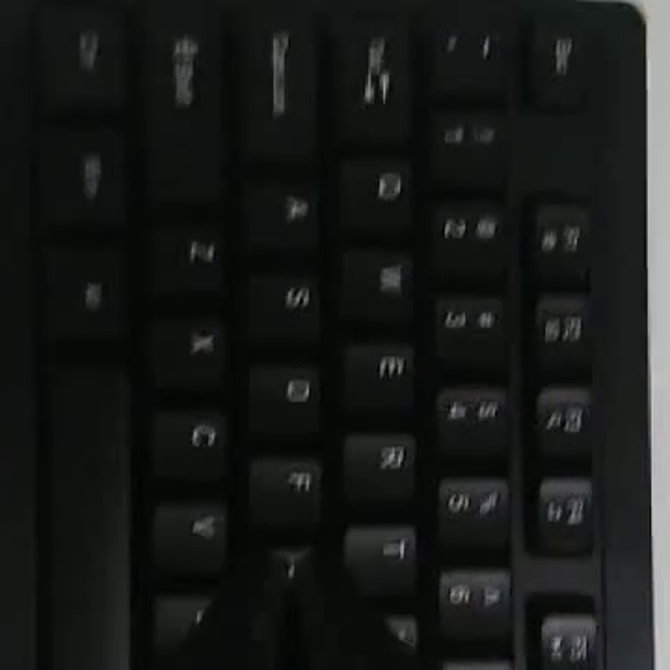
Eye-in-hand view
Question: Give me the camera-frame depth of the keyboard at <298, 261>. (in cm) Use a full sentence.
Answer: In this image, the depth of the keyboard at <298, 261> is roughly 18.4 cm.

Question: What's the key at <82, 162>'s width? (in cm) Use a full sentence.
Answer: To fit around the key at <82, 162>, the fingers should spread 1.6 cm.

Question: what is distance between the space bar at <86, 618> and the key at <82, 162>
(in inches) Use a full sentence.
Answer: The vector from the space bar at <86, 618> to the key at <82, 162> has a length of 3.5 in.

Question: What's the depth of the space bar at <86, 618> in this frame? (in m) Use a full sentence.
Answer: The space bar at <86, 618> sits 0.180 m from the camera.

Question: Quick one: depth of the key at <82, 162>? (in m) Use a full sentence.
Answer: The distance from the camera to the key at <82, 162> is 0.181 m.

